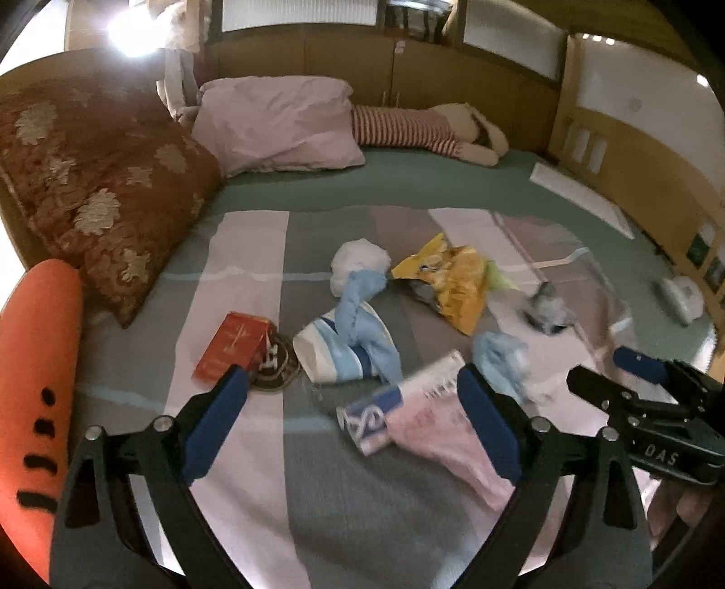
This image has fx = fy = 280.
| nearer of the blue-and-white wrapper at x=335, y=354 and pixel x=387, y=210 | the blue-and-white wrapper at x=335, y=354 |
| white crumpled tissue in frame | yes |
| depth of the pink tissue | 19.3cm |
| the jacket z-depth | not in the image |
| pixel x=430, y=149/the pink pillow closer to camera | the pink pillow |
